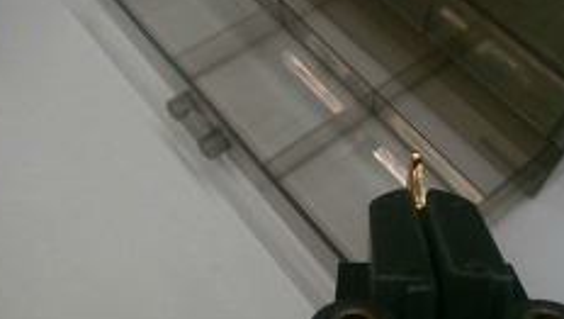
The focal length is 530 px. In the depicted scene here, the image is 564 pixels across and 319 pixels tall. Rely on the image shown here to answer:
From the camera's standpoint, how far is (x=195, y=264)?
0.728ft

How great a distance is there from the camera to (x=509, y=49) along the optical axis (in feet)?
0.63

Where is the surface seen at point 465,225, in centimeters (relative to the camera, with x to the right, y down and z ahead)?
(3.1, 1.1, 8.6)

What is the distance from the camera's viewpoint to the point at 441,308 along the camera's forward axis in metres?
0.07

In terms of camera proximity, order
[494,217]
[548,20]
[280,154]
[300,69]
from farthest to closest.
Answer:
[300,69]
[280,154]
[494,217]
[548,20]

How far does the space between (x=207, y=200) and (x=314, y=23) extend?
0.381ft

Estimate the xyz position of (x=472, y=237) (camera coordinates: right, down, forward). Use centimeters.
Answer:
(3.1, 1.3, 8.2)

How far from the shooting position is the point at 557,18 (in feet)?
0.55

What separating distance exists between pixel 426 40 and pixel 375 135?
0.05 m

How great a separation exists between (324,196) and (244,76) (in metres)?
0.08

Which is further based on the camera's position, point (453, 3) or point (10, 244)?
point (10, 244)

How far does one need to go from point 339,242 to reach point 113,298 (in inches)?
3.65

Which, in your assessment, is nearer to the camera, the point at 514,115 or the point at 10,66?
the point at 514,115

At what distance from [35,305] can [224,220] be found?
79 mm

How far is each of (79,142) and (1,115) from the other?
0.133ft

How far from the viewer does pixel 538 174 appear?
212 mm

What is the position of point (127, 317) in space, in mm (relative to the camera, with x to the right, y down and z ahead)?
(-59, 62, 212)

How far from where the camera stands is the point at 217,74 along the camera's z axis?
27.5cm

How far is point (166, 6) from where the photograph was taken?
30.1 centimetres

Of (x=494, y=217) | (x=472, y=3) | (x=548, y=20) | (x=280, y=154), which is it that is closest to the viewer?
(x=548, y=20)

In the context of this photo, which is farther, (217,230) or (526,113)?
(217,230)

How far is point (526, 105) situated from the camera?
19.9 centimetres

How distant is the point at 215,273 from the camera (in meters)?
0.22
